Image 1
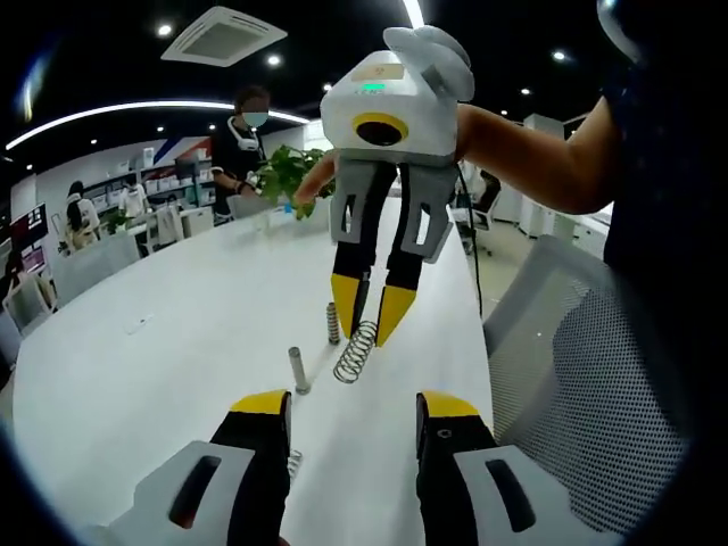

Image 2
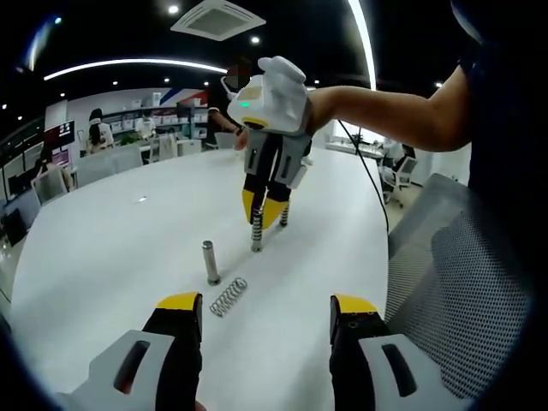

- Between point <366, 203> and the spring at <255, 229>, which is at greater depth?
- point <366, 203>
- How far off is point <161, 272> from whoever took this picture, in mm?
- approximately 202 mm
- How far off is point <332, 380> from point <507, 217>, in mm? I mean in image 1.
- approximately 5582 mm
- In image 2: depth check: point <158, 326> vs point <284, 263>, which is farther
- point <284, 263>
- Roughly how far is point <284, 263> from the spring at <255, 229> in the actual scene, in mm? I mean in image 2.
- approximately 61 mm
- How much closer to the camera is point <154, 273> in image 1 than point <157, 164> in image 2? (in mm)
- 321 mm
